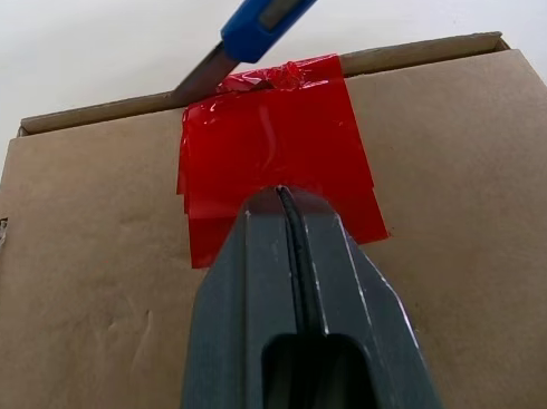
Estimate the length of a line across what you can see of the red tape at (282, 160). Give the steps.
True size ≈ 4.8 cm
Endpoints: (178, 182), (362, 145)
Apparent size = √((362 - 178)² + (182 - 145)²) = 188 px
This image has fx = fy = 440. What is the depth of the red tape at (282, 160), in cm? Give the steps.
Distance = focal length × true size / apparent size = 440 × 4.8 / 188 = 11.2 cm
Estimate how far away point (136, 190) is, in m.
0.12
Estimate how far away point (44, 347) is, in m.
0.09
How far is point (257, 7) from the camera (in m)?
0.11
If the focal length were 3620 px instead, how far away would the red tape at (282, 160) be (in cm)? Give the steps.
Distance = focal length × true size / apparent size = 3620 × 4.8 / 188 = 92.4 cm
